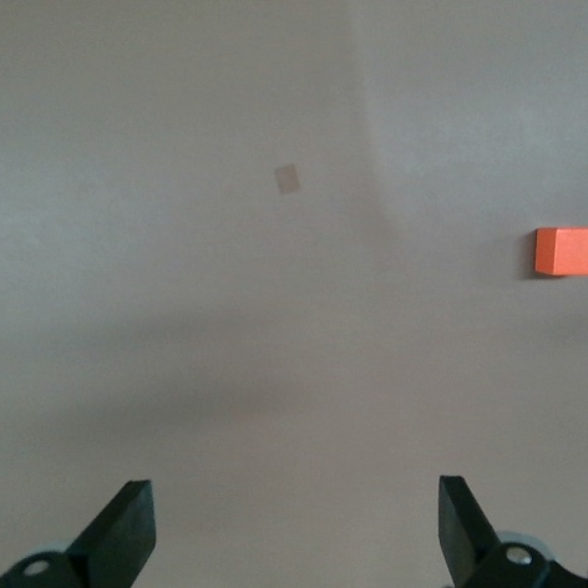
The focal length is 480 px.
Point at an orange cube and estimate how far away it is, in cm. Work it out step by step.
Location: (568, 251)
Edge pixels: (568, 227), (568, 275)
Size in pixels = 275 - 227 = 48 px
Real size ~ 5.0 cm
Distance = focal length * real size / size in pixels = 480 * 5.0 / 48 = 50.0 cm
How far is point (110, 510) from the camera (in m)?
0.130
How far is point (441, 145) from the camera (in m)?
0.530
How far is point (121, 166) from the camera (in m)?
0.534
